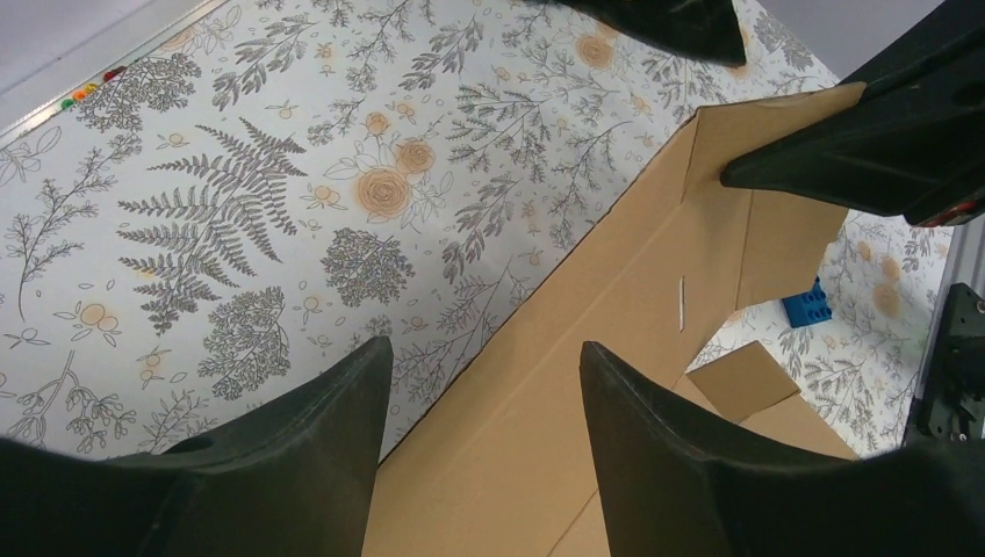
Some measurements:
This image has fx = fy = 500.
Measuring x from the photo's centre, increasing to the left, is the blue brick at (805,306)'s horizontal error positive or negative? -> negative
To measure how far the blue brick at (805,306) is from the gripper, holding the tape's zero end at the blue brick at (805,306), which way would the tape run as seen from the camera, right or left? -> left
